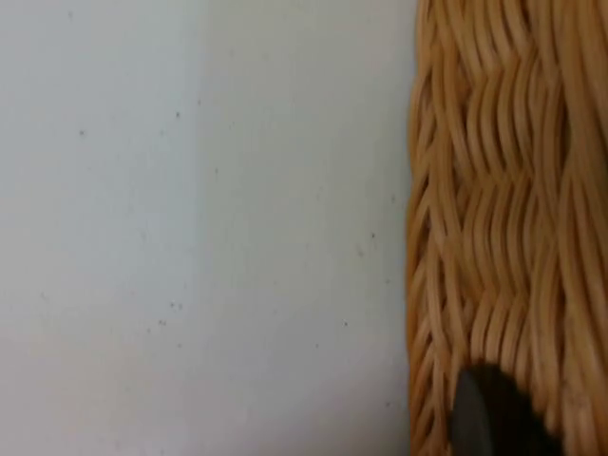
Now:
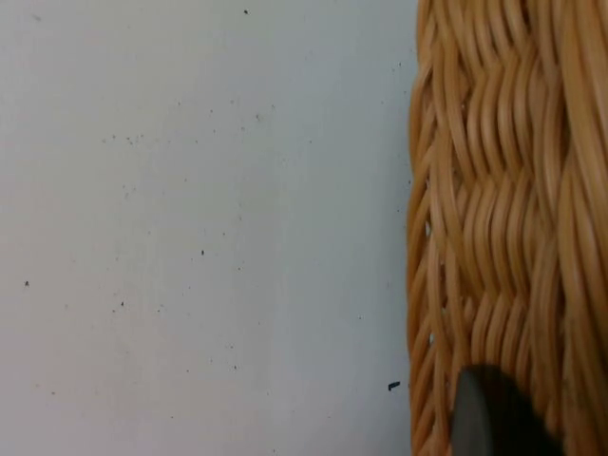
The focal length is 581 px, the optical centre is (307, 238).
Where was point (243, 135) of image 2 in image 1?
out of view
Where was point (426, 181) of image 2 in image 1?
moved
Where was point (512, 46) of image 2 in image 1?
moved
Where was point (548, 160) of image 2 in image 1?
moved
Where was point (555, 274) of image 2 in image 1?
on the gripper
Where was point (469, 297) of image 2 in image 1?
moved
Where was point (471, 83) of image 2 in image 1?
moved
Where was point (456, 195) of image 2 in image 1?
moved
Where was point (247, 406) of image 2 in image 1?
out of view
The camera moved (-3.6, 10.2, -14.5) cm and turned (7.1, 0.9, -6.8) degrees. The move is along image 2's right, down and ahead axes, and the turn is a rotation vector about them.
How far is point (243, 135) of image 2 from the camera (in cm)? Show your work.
In image 1: out of view, so can't triangulate
Depth by eye ≈ 24.3 cm
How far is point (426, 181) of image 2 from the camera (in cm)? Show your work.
In image 1: it moved, so can't triangulate
Depth by eye ≈ 14.8 cm
